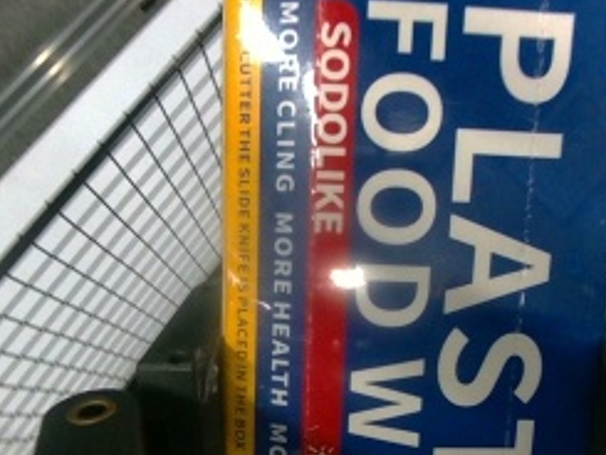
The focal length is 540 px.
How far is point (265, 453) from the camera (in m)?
0.07
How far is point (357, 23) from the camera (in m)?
0.06
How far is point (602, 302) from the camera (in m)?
0.07
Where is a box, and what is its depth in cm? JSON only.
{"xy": [426, 110], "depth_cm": 6.3}
